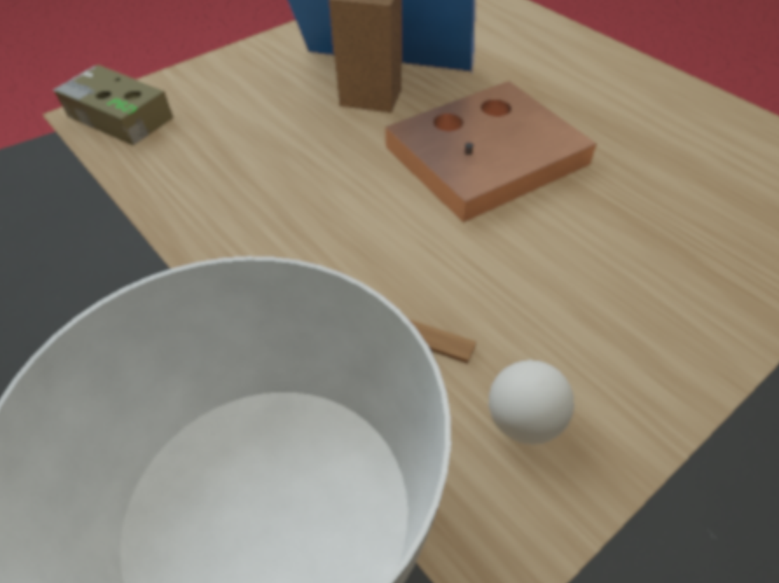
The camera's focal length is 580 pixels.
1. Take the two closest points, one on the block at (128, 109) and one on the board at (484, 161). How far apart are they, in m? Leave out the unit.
0.170
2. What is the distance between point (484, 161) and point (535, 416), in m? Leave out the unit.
0.203
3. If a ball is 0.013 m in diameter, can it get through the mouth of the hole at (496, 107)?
Yes
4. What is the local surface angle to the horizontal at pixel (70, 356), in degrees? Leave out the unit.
87
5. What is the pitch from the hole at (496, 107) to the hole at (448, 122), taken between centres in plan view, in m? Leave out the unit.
0.041
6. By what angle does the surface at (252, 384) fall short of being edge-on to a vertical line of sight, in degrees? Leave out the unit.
14
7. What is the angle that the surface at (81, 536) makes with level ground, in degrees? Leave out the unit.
79
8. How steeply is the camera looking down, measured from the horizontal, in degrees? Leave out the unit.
49
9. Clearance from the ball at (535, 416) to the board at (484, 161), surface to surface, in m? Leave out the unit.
0.129
